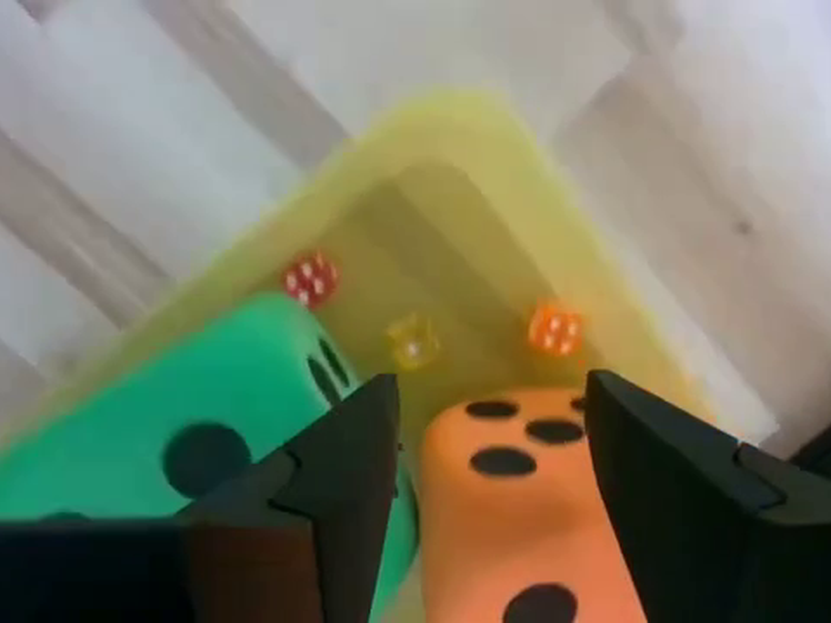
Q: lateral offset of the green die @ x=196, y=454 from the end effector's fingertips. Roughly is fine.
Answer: Left by 6 cm
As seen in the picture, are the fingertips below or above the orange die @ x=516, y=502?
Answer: Above
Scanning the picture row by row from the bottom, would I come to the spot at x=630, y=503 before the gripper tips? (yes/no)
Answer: Yes
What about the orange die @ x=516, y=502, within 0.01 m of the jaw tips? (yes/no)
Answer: No
